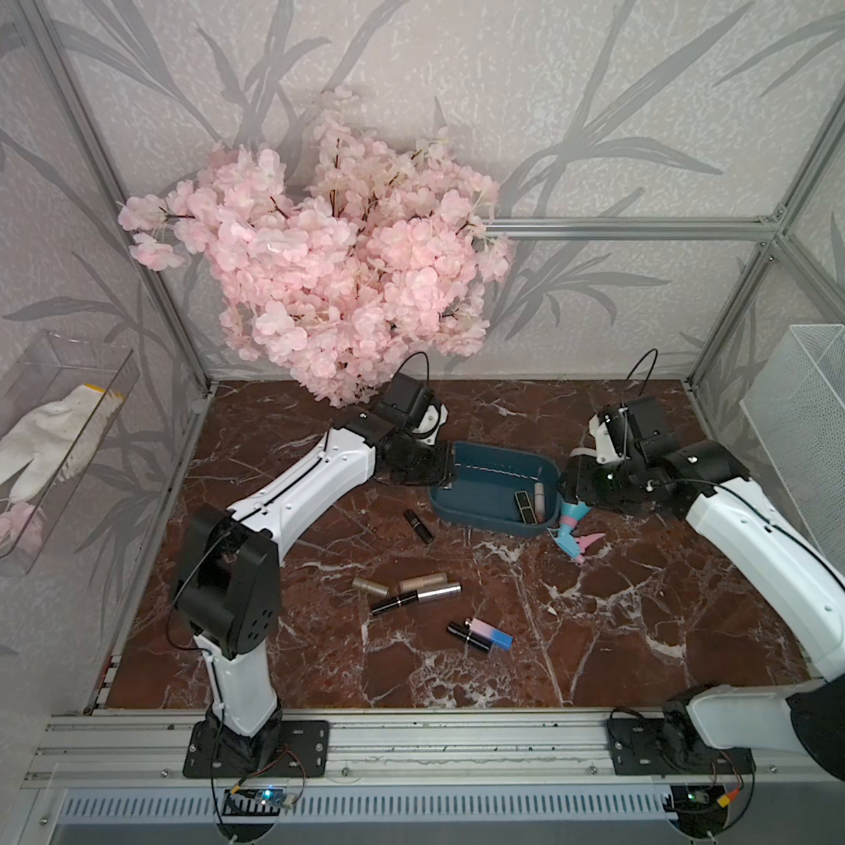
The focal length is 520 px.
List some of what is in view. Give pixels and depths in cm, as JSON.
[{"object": "pink blue gradient lipstick", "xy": [503, 639], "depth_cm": 84.3}, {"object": "black gold square lipstick", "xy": [527, 498], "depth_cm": 100.2}, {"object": "small black lipstick tube", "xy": [415, 522], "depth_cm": 97.5}, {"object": "white work glove", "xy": [51, 441], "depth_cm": 69.5}, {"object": "black silver mascara tube", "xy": [447, 589], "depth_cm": 88.7}, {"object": "aluminium front rail", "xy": [365, 750], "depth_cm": 76.3}]
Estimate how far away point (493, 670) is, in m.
0.826
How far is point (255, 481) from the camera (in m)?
1.054
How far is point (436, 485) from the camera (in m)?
0.772
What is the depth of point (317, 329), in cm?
61.5
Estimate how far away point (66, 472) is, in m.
0.657
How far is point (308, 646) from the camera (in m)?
0.847
